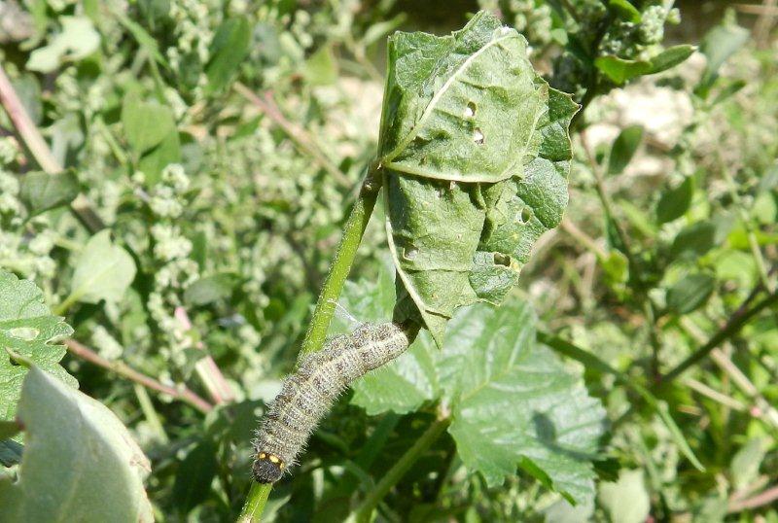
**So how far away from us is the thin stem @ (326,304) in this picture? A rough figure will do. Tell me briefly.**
About 5 in from the camera.

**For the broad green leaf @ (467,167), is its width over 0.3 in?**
yes

